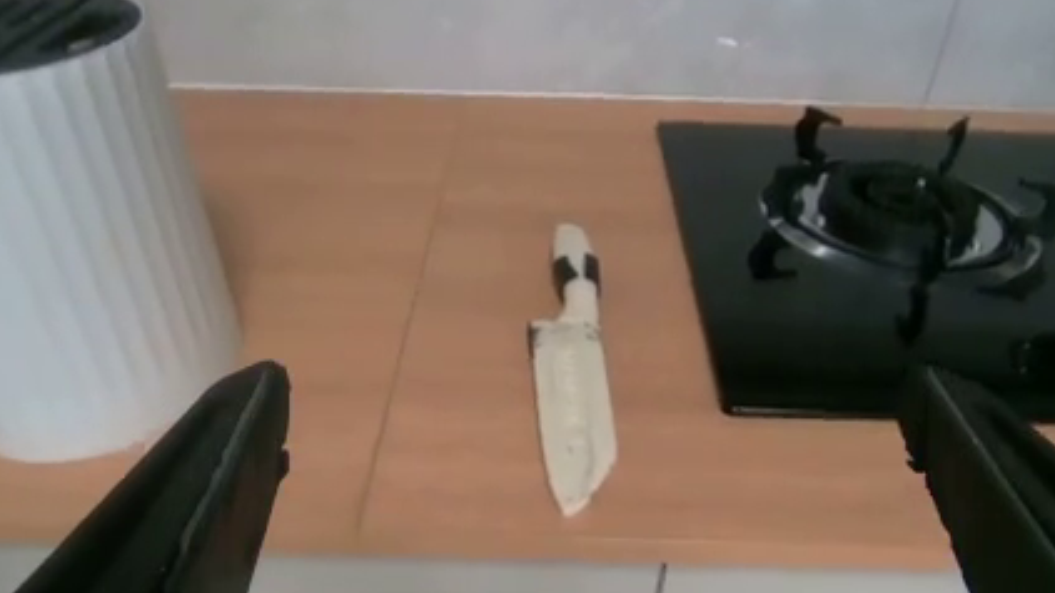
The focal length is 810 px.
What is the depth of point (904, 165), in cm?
70.9
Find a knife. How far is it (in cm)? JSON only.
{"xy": [574, 409], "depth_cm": 46.8}
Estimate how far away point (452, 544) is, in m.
0.41
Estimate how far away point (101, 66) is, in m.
0.35
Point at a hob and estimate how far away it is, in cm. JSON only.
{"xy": [944, 260], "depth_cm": 61.4}
